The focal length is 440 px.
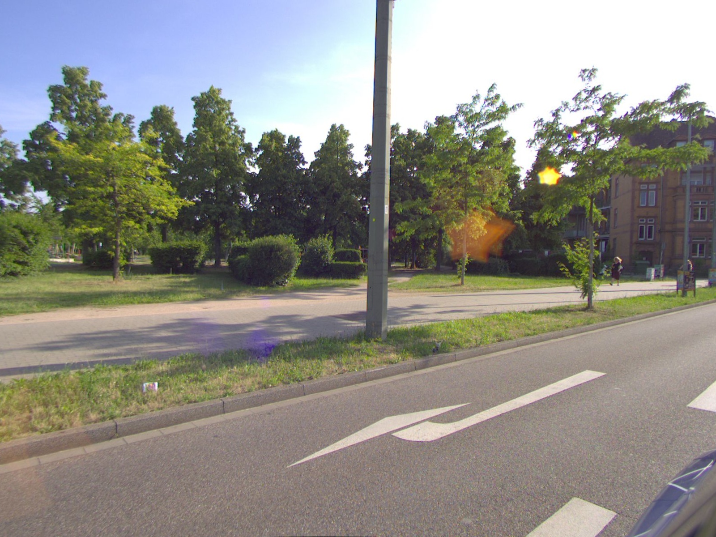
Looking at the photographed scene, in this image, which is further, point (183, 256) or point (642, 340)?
point (183, 256)

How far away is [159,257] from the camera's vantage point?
25.1 metres

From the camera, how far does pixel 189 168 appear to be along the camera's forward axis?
32950 millimetres

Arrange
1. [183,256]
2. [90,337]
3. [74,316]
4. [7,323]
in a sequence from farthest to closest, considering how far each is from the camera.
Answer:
[183,256] → [74,316] → [7,323] → [90,337]

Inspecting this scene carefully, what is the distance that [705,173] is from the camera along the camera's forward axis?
5040 cm

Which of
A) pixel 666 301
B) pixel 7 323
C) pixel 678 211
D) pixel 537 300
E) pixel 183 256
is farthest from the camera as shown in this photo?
pixel 678 211

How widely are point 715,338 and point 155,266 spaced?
2488cm

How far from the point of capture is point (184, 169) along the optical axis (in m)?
33.0

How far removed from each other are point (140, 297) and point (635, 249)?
55303 mm

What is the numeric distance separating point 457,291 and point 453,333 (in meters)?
9.54

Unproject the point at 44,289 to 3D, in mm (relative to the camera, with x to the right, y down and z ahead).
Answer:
(-10018, 650, 13520)

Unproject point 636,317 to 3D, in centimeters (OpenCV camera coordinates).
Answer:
(782, 134, 1318)

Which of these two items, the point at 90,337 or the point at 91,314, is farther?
the point at 91,314

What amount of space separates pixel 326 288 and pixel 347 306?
6.50 meters

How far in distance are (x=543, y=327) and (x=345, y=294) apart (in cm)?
752

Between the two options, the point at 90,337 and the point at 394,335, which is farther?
the point at 394,335

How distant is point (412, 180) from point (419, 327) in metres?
30.4

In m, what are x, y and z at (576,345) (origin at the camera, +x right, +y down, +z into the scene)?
(4.01, 1.36, 8.55)

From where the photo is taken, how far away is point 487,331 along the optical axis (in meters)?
9.00

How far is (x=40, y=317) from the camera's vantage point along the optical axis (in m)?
8.73

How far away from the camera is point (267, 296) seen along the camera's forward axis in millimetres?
14126

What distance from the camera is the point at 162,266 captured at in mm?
25220

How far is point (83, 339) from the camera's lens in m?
6.87
